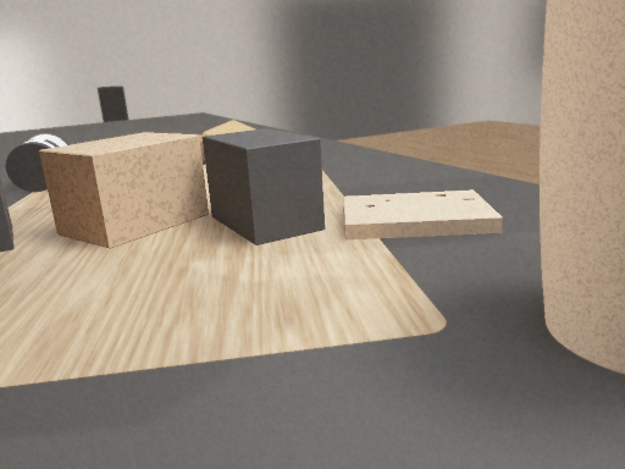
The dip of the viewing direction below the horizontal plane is 18 deg.
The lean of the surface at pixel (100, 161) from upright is 0 deg.
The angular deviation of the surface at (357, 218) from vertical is 89 deg.
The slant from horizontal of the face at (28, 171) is 90 deg.
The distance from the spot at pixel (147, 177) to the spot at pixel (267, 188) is 9.1 centimeters.
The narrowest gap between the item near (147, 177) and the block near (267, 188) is 0.9 centimeters.
